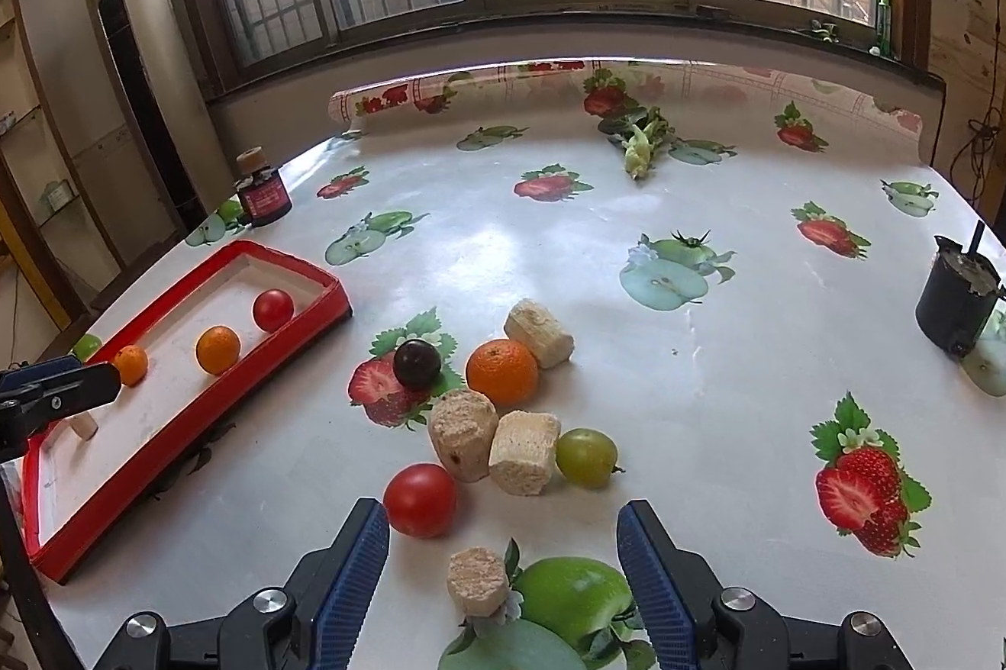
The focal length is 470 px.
[request] With the gripper camera view in mind, would the small beige chunk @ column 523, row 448 be wider than 4.5 cm?
[reply] No.
[request] Is the width of the green grape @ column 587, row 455 under 5 cm?
[reply] Yes.
